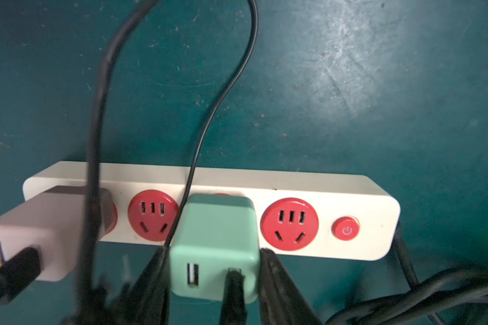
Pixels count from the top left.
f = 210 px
how much do we translate the arm in the plane at right angles to the fingers to target the pale green plug
Round it. -> The move is 0 cm to the left and 1 cm up.
is the small red button on the gripper's right side -> yes
The small red button: how far in front of the fingers, along the direction the hand points? Round it. -> Looks like 3 cm.
